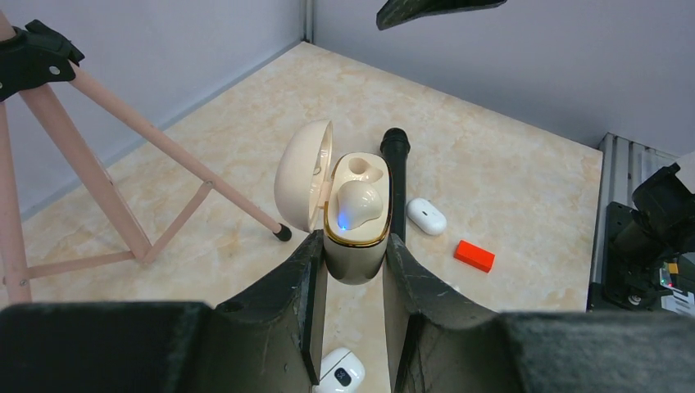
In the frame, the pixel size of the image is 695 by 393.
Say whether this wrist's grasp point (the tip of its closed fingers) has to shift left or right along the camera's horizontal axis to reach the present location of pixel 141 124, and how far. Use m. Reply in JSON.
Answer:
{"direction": "left", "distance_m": 0.177}

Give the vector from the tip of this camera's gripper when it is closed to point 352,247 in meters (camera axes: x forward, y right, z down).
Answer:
(-0.039, 0.000, -0.003)

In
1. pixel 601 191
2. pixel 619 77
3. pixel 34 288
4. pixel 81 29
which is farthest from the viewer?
pixel 619 77

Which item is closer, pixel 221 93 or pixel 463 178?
pixel 463 178

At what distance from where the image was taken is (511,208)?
566 millimetres

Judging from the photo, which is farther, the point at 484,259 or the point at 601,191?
the point at 601,191

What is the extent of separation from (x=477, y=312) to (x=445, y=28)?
31.29 inches

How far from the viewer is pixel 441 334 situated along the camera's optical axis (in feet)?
0.137

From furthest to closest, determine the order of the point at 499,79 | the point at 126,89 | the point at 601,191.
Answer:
1. the point at 499,79
2. the point at 601,191
3. the point at 126,89

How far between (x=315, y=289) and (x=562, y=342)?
0.245 feet

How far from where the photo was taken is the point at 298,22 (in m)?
0.873

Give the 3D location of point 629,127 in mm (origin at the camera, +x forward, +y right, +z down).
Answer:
(698, 550, -138)

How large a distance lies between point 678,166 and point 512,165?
240 mm

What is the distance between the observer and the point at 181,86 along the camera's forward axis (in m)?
0.651

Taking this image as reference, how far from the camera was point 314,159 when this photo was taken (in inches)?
4.44

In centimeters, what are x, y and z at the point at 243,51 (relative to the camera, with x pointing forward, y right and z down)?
(75.3, -23.6, -31.1)

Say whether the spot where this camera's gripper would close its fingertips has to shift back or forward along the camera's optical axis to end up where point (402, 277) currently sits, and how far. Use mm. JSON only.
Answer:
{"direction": "back", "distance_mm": 54}

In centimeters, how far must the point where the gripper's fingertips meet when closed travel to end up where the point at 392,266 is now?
4.6

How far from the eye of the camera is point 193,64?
2.157 feet

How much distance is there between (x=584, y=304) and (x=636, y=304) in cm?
6.4

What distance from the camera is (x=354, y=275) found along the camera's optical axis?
120mm

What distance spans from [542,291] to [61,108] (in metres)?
0.555

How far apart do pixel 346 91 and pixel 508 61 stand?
341 mm

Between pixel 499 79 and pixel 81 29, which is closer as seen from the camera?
pixel 81 29

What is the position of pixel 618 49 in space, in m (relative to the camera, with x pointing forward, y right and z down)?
(0.624, 0.473, -0.262)

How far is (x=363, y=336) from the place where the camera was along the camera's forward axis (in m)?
0.414

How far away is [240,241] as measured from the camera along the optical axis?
482 millimetres
